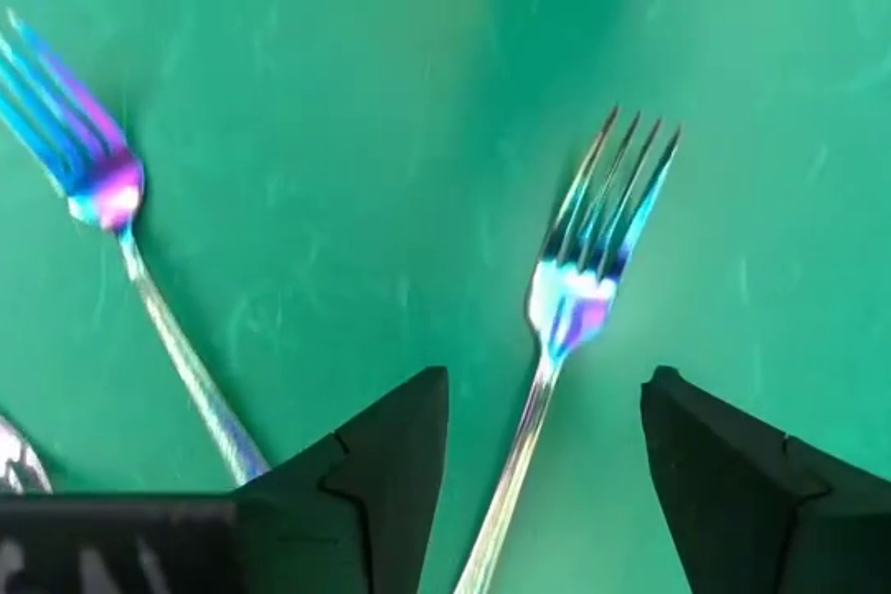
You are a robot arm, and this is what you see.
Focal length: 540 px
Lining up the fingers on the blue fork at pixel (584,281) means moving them 1.6 centimeters to the right and 0.5 centimeters up.
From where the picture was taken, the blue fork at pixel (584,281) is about 16.0 centimeters away.
